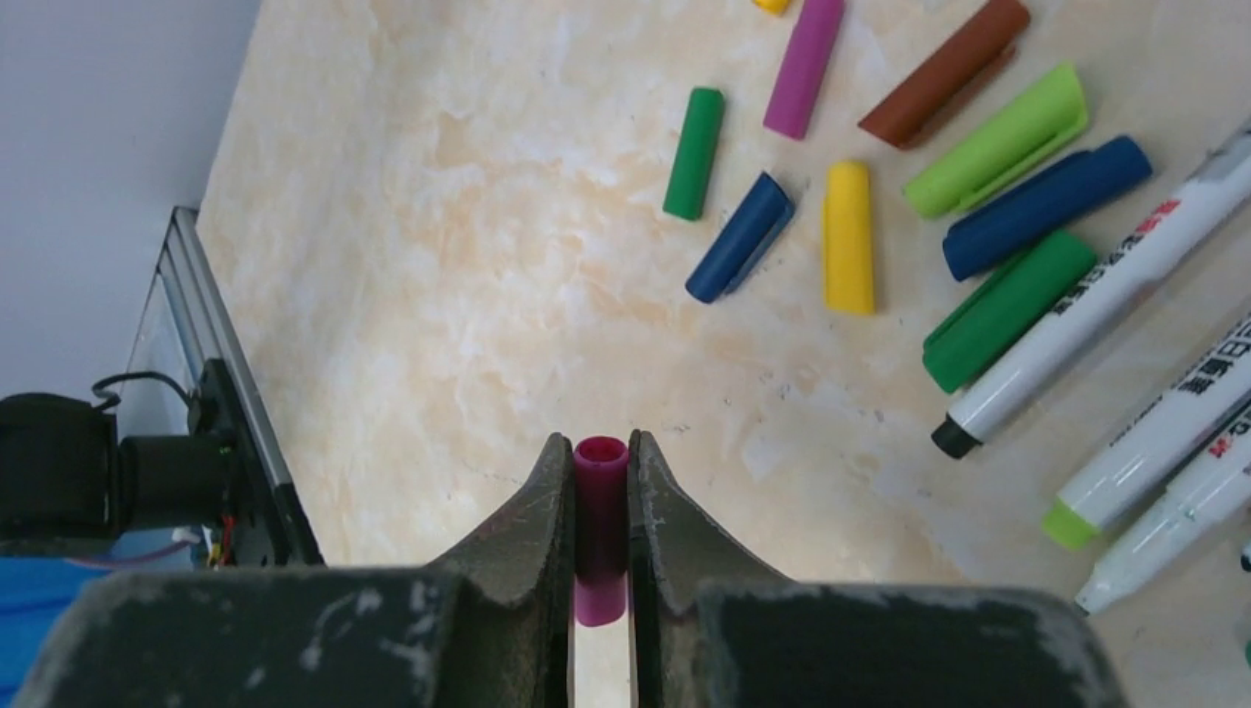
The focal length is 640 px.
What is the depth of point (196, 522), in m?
0.421
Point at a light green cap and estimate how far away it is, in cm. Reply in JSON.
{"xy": [1065, 527], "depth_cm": 13.6}
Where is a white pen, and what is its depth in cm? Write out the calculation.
Position in the image: (1206, 199)
Endpoints: (1086, 274), (1123, 313)
Apparent span = √((1123 − 1086)² + (313 − 274)²) = 54 px
Real span ≈ 1.1 cm
Distance from the camera = focal length × real span / apparent span = 640 × 1.1 / 54 = 13.0 cm
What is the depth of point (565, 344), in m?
0.247
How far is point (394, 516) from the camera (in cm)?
32.0
